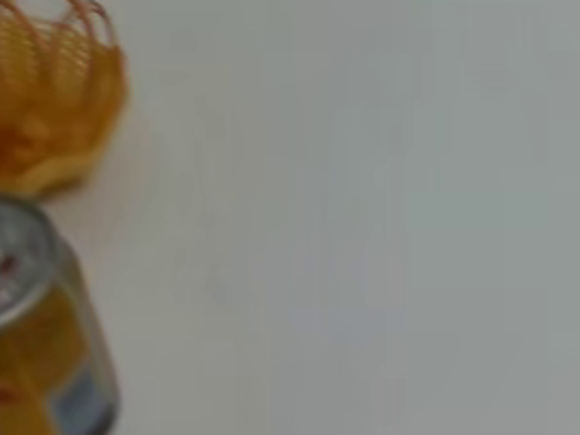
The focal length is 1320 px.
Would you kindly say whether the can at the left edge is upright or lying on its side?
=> It is upright.
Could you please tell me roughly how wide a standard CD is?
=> A standard CD is about 12 centimetres in diameter.
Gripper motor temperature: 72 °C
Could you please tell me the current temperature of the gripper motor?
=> The gripper motor temperature is 72 °C.
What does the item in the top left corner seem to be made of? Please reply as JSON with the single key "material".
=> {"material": "woven wicker or bamboo"}
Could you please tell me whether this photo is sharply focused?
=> No, the photo is noticeably blurry.
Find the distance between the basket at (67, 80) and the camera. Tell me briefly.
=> Maybe 55.9 centimetres.
